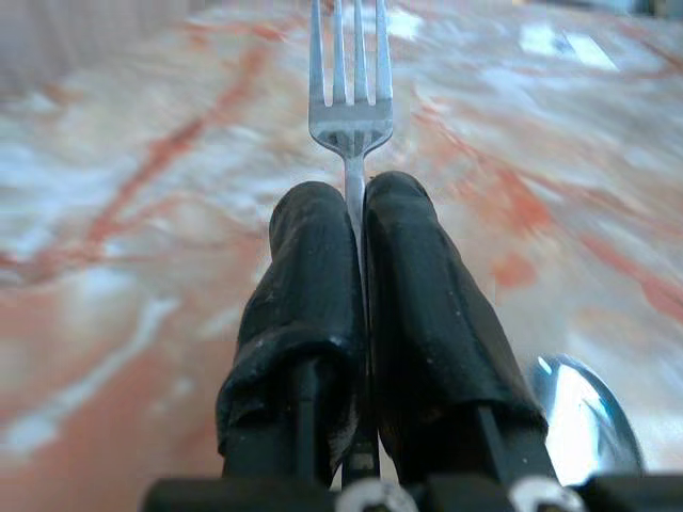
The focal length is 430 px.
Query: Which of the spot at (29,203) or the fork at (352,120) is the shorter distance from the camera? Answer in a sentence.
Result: Comparing the spot at (29,203) with the fork at (352,120), the nearer to the camera is the fork at (352,120).
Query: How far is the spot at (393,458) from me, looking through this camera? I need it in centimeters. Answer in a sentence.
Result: From the viewpoint of this photo, the spot at (393,458) is 6.7 centimeters away.
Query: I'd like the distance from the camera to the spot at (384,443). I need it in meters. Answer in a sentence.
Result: The distance between the lens and the spot at (384,443) is 0.070 meters.
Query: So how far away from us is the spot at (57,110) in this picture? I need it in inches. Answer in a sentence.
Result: Along the camera's viewing axis, the spot at (57,110) is 12.1 inches out.
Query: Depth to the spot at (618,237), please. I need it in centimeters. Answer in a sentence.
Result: In this image, the depth of the spot at (618,237) is roughly 23.7 centimeters.
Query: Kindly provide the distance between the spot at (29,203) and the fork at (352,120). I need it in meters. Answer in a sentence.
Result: The actual distance between the spot at (29,203) and the fork at (352,120) is close to 0.204 meters.
